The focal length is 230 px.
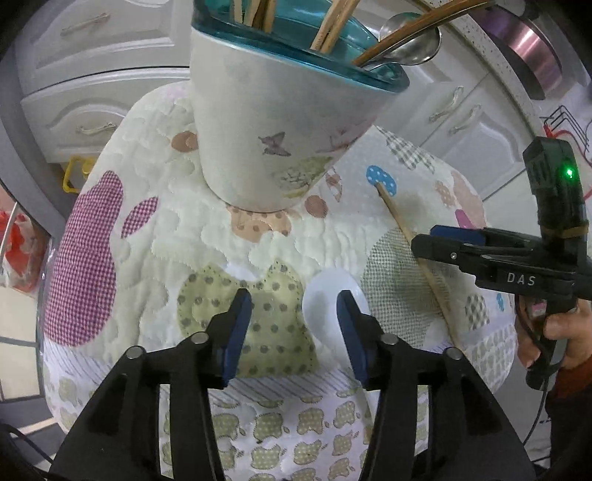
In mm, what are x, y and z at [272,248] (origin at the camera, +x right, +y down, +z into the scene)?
(-13, 4, 152)

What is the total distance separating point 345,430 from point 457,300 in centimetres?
17.9

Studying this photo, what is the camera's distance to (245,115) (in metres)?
0.081

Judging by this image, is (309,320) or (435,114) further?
(435,114)

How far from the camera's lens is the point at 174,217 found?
0.450 ft

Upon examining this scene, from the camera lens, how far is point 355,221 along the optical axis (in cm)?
18.6

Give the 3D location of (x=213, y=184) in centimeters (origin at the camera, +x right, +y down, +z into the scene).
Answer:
(-5.4, -3.9, 14.6)

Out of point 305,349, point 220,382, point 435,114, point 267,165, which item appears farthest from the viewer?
point 435,114

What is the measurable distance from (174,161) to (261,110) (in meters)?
0.111

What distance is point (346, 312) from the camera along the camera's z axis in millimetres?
102

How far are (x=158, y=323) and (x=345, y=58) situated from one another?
0.682ft

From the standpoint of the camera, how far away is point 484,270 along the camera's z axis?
101 mm

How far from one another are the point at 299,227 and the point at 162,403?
0.488 ft

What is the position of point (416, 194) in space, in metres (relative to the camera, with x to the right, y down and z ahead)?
(0.150, -0.058, 0.243)

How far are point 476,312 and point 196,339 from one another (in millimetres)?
294

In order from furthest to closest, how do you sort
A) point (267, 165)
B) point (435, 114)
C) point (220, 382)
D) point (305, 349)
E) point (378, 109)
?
1. point (435, 114)
2. point (305, 349)
3. point (267, 165)
4. point (378, 109)
5. point (220, 382)

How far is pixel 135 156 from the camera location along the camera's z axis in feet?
0.471

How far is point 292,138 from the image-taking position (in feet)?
0.296

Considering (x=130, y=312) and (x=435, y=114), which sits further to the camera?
(x=435, y=114)

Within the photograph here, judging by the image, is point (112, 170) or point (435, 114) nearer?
point (112, 170)

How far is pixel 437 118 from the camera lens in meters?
0.344

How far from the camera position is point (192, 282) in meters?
0.125
